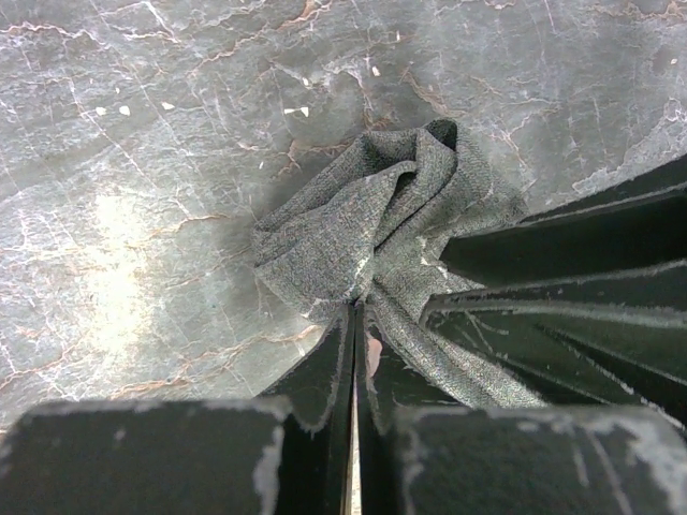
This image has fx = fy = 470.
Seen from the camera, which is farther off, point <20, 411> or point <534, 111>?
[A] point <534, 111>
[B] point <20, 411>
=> [A]
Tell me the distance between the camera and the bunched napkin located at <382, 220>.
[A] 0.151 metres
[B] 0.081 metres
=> [A]
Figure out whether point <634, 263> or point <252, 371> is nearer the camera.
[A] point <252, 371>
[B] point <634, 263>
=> [B]
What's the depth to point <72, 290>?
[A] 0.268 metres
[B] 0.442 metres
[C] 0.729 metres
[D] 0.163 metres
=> [D]
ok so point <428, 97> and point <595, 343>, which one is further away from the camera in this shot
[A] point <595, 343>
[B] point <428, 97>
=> [B]
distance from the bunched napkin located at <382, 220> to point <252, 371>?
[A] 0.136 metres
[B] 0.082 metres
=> [B]
